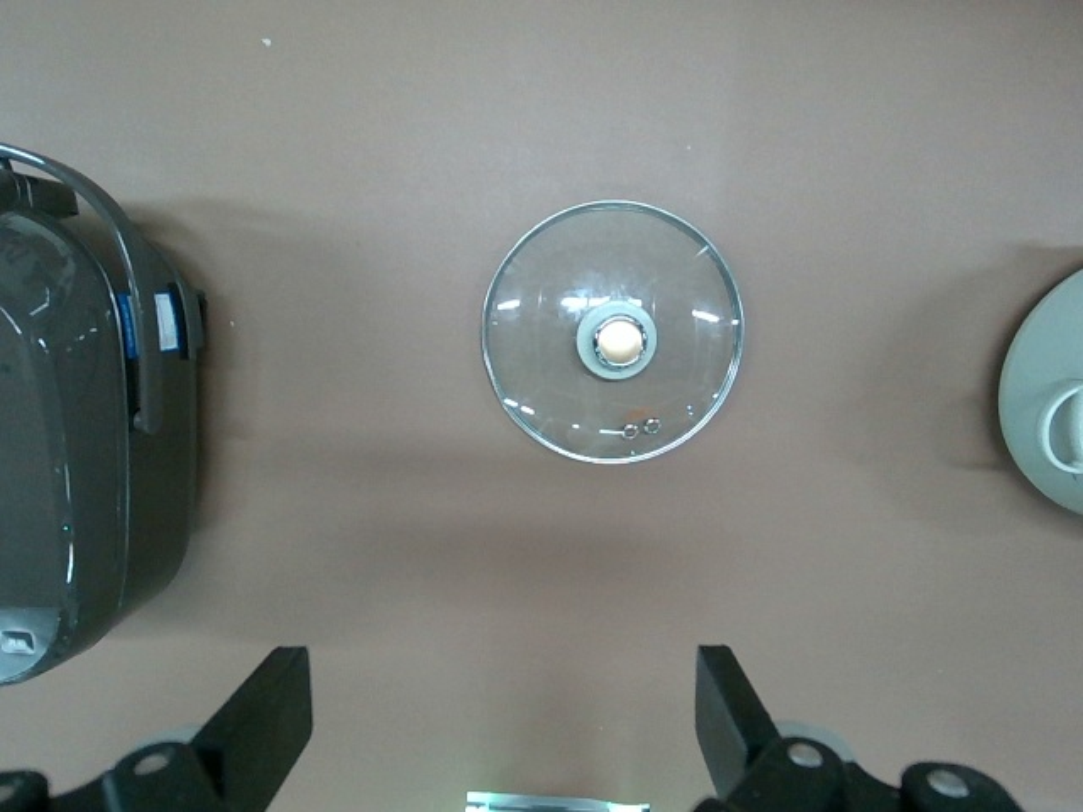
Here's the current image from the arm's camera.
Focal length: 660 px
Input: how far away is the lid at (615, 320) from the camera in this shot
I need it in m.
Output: 0.581 metres
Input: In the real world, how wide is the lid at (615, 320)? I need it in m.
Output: 0.238 metres
